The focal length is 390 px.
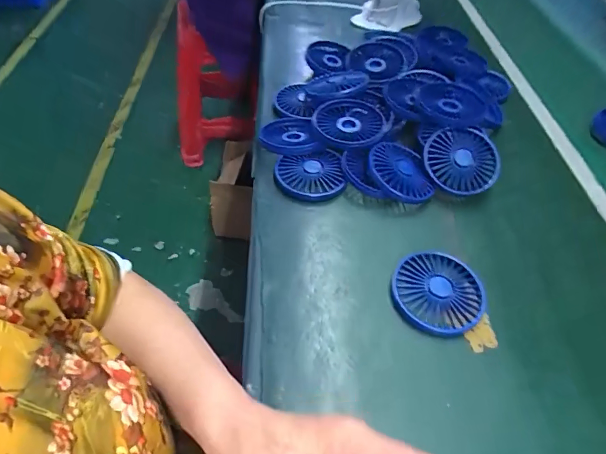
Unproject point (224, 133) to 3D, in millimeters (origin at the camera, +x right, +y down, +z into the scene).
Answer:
(-278, -330, 1381)

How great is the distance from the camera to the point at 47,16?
144.9 centimetres

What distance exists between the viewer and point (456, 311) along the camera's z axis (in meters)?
0.366

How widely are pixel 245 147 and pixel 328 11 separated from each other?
0.572 metres

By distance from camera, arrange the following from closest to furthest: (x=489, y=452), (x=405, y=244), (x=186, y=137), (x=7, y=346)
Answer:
(x=7, y=346), (x=489, y=452), (x=405, y=244), (x=186, y=137)

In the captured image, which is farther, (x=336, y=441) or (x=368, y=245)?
(x=368, y=245)

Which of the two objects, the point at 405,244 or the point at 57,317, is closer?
the point at 57,317

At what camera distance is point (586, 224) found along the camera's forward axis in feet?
1.469

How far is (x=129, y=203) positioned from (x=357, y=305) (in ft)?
4.596

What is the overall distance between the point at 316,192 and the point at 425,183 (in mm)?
134

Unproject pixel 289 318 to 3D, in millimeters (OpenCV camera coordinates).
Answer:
(-12, 86, 365)

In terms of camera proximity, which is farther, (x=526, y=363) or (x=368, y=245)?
(x=368, y=245)

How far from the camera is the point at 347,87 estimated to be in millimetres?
523

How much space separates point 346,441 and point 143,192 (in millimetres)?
1456

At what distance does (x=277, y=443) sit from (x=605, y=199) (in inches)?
19.67

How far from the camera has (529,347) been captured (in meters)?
0.357

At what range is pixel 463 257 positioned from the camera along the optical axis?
41.2 centimetres

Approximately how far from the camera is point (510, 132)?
560mm

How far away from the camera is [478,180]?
46.3 centimetres

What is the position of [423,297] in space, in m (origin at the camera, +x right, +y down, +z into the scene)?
(0.113, 0.066, 0.366)

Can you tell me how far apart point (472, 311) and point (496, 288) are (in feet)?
0.151

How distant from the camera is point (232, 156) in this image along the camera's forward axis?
1332mm

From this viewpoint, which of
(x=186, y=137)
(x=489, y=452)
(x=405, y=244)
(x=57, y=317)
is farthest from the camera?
(x=186, y=137)
